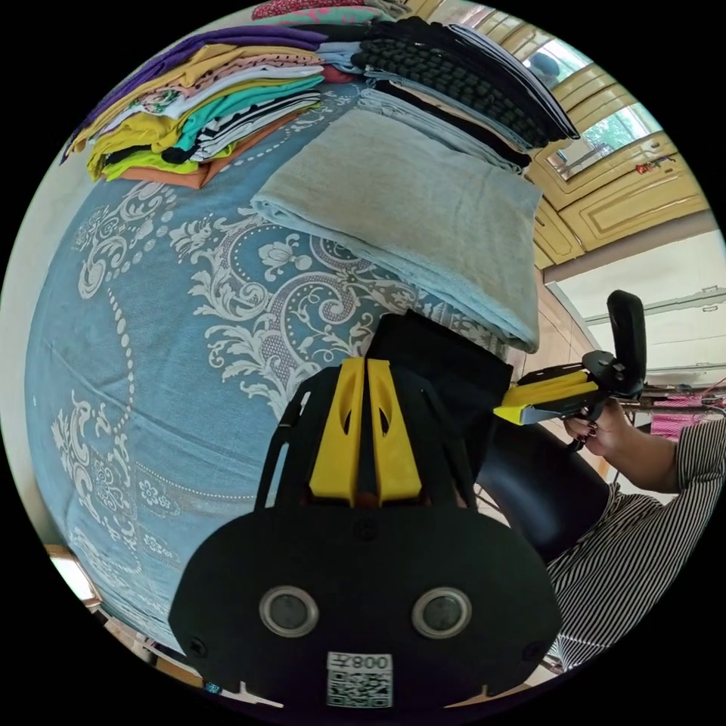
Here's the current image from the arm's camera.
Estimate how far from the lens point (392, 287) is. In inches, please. 9.7
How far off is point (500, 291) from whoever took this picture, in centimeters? 22.3
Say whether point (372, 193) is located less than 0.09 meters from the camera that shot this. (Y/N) N.
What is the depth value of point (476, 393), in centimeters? 25.9
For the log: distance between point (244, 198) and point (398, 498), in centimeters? 35.7
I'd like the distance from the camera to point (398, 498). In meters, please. 0.061
